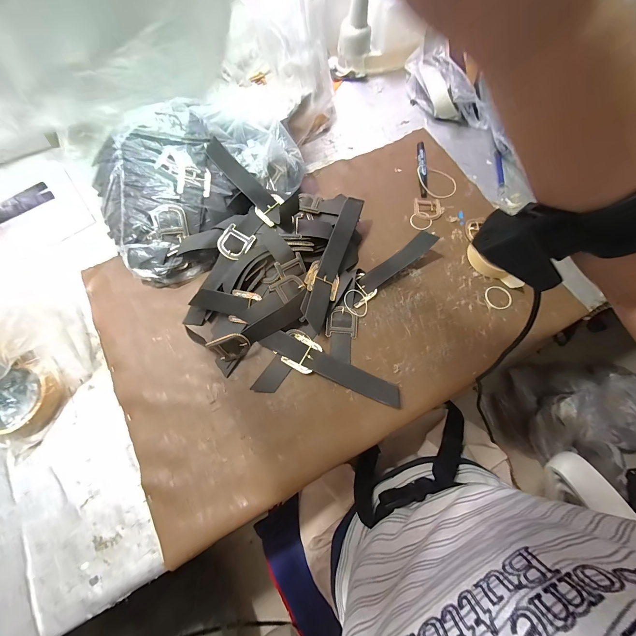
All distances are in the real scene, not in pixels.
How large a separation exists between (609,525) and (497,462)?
0.948 feet

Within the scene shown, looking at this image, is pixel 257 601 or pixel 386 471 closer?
pixel 386 471

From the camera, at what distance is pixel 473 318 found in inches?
17.26

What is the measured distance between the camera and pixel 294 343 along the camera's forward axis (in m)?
0.413

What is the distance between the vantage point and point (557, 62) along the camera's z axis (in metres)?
0.108

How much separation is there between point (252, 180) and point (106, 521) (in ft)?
1.683

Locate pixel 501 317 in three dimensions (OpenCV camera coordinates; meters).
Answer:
(0.287, -0.001, 0.431)

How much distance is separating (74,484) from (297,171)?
55.8cm

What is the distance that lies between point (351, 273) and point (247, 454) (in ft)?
0.993

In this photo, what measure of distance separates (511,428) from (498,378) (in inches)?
7.01

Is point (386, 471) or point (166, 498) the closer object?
point (166, 498)

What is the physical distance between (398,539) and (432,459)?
0.146 metres

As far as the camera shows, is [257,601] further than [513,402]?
No

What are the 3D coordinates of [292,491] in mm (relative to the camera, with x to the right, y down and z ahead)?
(-34, 226, 361)

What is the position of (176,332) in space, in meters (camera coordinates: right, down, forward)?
(-0.222, 0.022, 0.432)

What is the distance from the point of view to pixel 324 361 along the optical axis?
40.5 centimetres

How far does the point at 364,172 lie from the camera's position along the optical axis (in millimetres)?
554

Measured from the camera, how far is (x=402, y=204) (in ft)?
1.718

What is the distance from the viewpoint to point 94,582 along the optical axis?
0.322 meters

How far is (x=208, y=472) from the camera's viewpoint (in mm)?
360

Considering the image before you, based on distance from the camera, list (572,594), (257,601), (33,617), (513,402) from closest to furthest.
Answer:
(572,594) < (33,617) < (257,601) < (513,402)

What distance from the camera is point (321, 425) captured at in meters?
0.384

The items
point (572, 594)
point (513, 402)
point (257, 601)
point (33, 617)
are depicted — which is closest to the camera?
point (572, 594)
